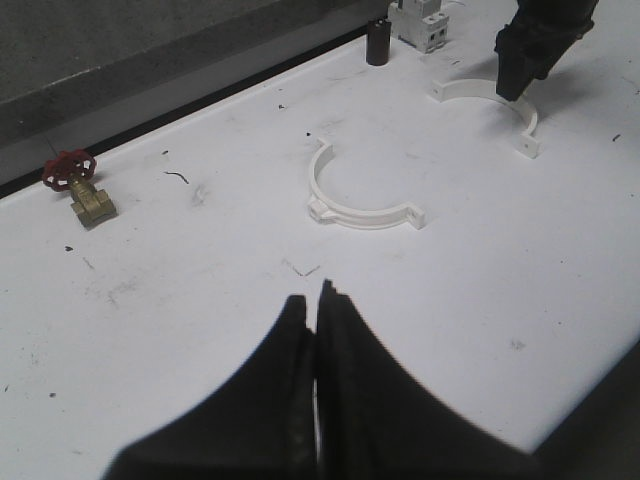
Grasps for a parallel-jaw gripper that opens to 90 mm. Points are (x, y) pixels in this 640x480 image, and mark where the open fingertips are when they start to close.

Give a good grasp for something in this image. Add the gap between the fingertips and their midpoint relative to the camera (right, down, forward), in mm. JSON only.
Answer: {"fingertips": [[300, 218], [334, 197]], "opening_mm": 42, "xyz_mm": [-3, -10, 476]}

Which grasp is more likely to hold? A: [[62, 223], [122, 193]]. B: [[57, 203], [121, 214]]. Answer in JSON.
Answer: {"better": "A", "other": "finger_hits_object"}

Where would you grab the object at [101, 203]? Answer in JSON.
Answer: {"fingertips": [[28, 194], [116, 168]]}

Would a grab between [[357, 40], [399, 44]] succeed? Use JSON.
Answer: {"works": true}

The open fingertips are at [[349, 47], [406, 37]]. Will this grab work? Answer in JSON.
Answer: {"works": true}

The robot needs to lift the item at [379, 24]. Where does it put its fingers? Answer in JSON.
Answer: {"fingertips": [[353, 47], [404, 42]]}

